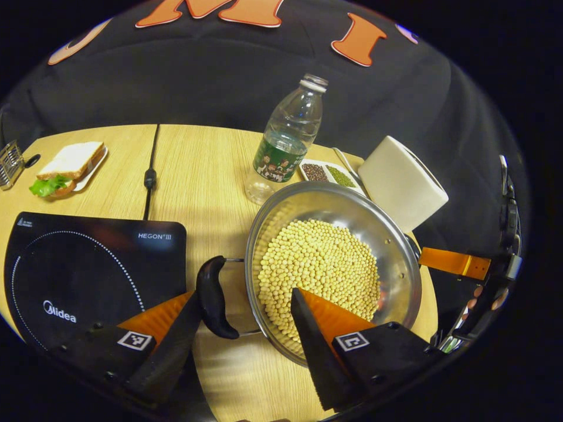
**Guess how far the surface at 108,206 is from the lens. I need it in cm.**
17.7 cm

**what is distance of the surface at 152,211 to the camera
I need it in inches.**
8.1 in

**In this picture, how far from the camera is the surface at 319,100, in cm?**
18.0 cm

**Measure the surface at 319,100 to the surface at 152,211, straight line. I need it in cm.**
26.7 cm

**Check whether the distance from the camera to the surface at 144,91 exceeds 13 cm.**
yes

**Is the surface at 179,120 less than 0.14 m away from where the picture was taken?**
no

